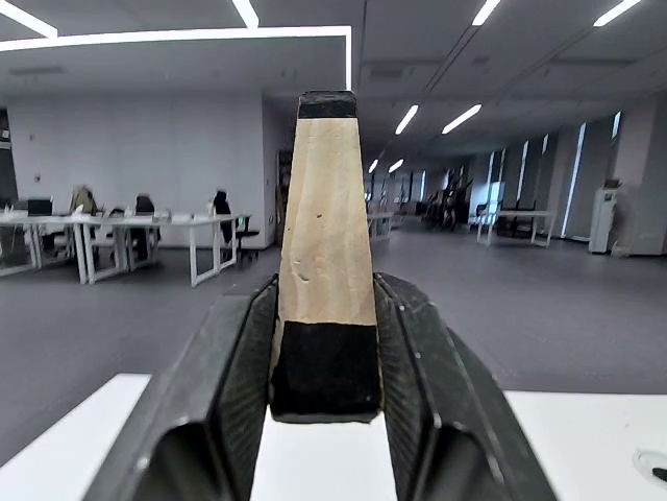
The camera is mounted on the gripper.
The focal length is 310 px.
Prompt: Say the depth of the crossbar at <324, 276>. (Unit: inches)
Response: 3.6 in

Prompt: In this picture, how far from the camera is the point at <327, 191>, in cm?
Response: 10.5 cm

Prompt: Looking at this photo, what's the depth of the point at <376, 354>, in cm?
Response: 8.2 cm

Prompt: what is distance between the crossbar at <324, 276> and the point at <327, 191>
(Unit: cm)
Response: 3.1 cm

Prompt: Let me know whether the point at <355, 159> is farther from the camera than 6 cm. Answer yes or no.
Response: Yes

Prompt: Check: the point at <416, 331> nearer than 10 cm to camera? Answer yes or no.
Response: Yes

